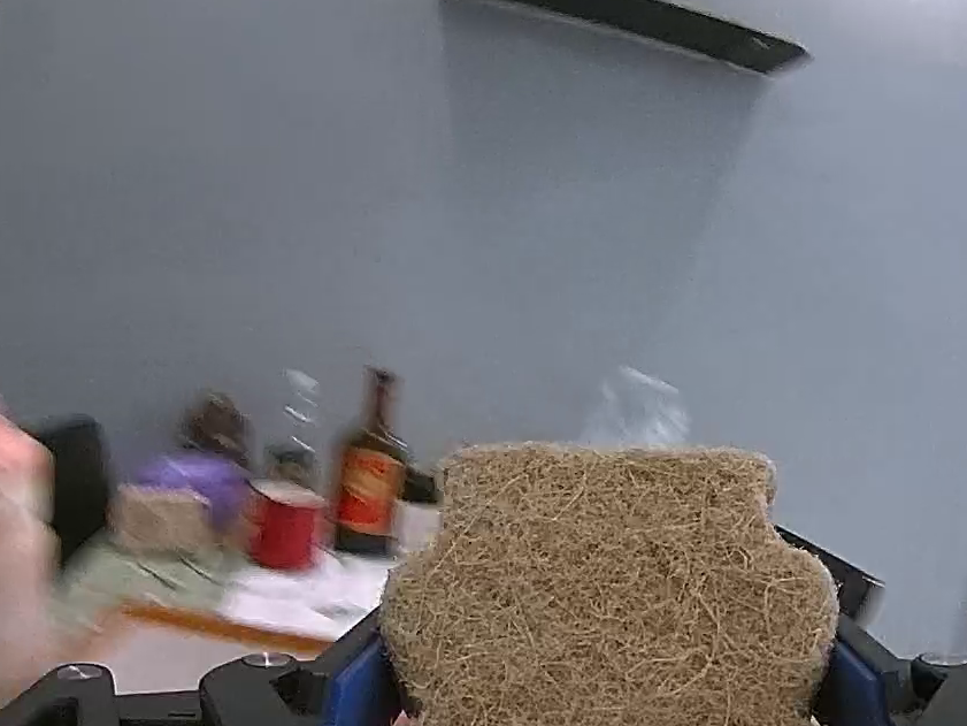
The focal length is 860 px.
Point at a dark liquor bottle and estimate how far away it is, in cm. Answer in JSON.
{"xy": [369, 461], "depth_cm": 110.6}
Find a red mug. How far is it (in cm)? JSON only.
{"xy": [286, 513], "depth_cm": 96.9}
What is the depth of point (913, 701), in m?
0.10
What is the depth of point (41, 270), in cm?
109.0
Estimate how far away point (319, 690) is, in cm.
10.5
